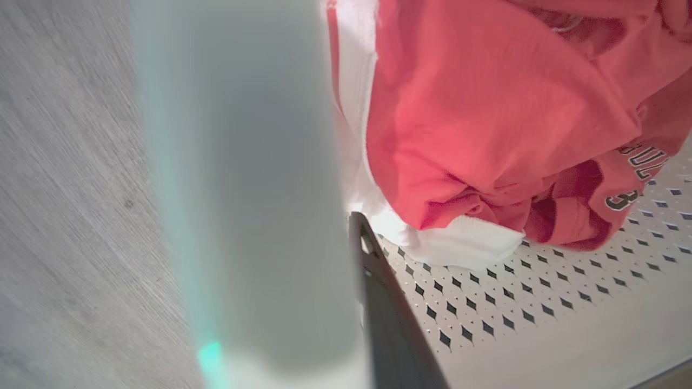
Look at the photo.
Taking 68cm as the threshold, is the surface at (x=150, y=255) beyond it from the camera?
[A] No [B] Yes
A
What's the depth of the surface at (x=58, y=210) in this frame?
[A] 293.9cm [B] 29.8cm [C] 63.9cm [D] 137.0cm
B
Which one is closer to the lens, the surface at (x=77, y=306) or the surface at (x=121, y=170), in this image?
[A] the surface at (x=77, y=306) [B] the surface at (x=121, y=170)
B
I'm wondering how far the surface at (x=77, y=306) is from the surface at (x=150, y=255).
[A] 5.1cm [B] 8.6cm [C] 14.5cm [D] 3.0cm
C
how far is the surface at (x=121, y=170) from the surface at (x=168, y=199) in real life
[A] 3.5cm [B] 5.7cm [C] 2.1cm [D] 9.5cm
B
Order the surface at (x=91, y=215) and the surface at (x=73, y=101) by distance to the camera: which is closest?
[A] the surface at (x=73, y=101) [B] the surface at (x=91, y=215)
A
Tell me the distance from the viewpoint to the surface at (x=168, y=199).
[A] 14.4cm [B] 6.7cm [C] 30.9cm
C
Give an estimate of the distance between the surface at (x=73, y=101) and the surface at (x=58, y=210).
[A] 6.9cm [B] 13.5cm [C] 26.6cm [D] 3.5cm
B
